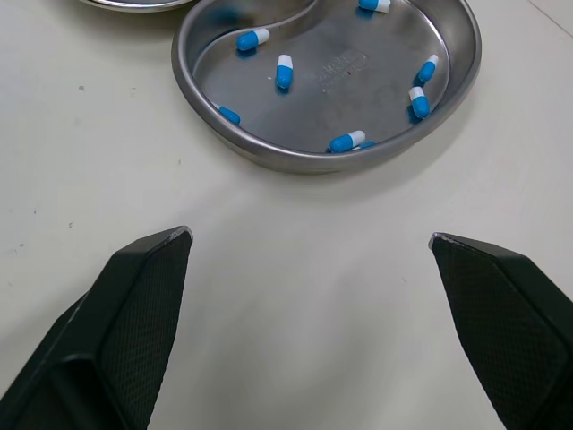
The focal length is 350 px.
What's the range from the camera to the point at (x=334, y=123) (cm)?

Approximately 18.0 centimetres.

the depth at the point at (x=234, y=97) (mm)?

Estimated at 171 millimetres.

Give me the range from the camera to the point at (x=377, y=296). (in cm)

Depth: 14.6 centimetres.

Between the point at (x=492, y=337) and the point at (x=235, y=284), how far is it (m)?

My estimate is 0.092 metres.

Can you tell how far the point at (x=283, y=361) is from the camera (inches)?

Approximately 5.2 inches.

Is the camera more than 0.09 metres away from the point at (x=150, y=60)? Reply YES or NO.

YES

